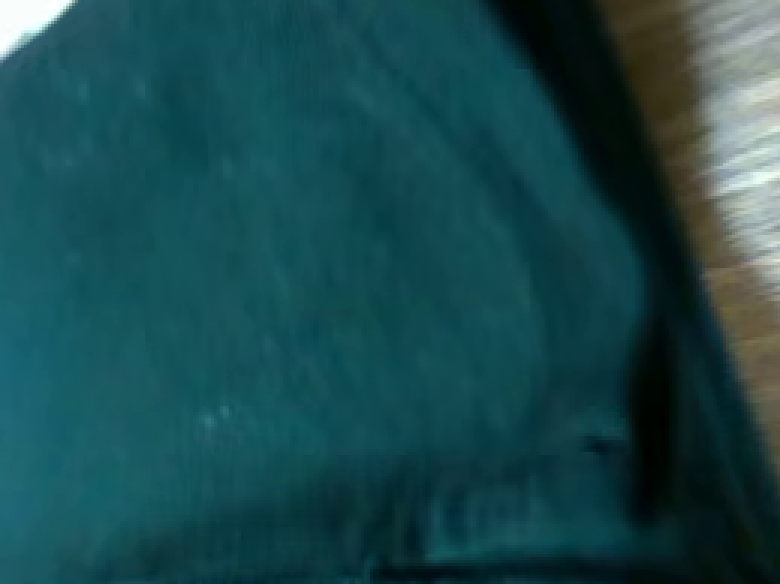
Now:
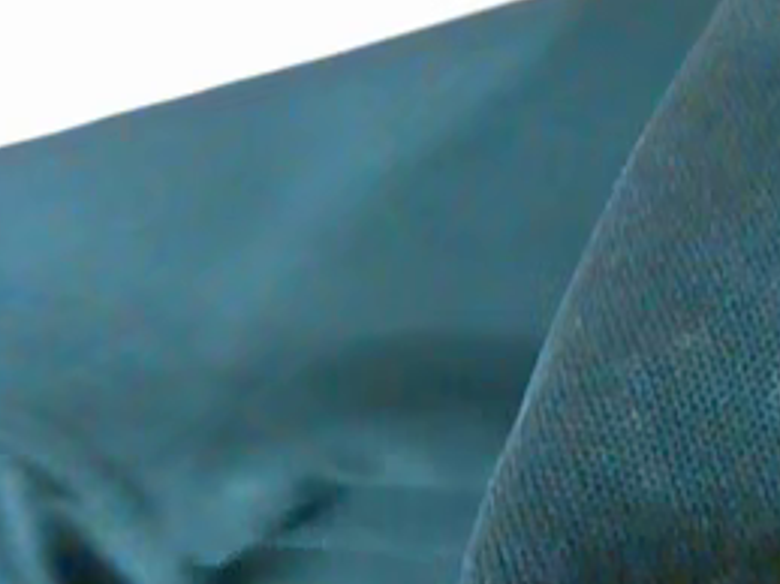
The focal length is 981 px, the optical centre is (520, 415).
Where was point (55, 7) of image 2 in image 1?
out of view
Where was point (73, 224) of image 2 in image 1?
out of view
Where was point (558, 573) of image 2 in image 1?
moved
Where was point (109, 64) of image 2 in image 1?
out of view
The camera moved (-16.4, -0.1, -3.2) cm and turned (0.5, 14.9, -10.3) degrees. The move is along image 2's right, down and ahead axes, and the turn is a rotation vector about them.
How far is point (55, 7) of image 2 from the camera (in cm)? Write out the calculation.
Same point in image 1: out of view, so can't triangulate
Depth ≈ 20.9 cm
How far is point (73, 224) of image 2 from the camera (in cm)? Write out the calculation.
Same point in image 1: out of view, so can't triangulate
Depth ≈ 22.2 cm
